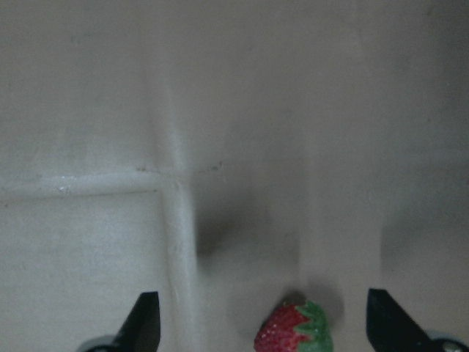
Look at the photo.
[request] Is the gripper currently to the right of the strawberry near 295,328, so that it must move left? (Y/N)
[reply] N.
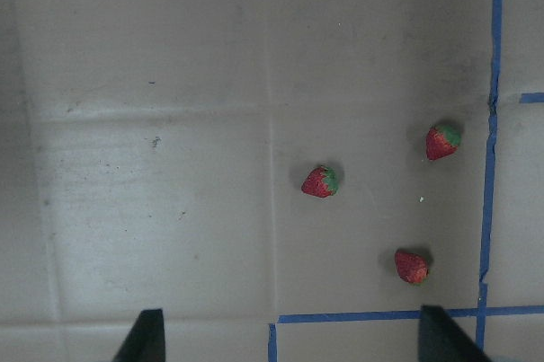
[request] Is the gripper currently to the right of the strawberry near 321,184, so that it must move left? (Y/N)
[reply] N.
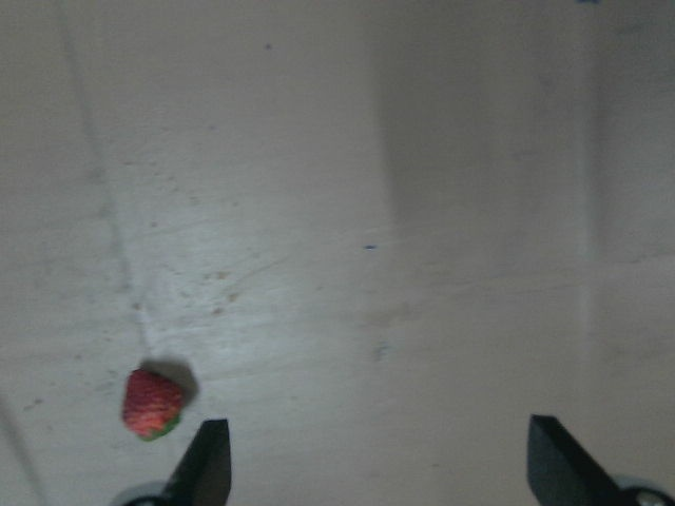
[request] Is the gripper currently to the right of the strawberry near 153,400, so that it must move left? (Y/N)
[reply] Y.
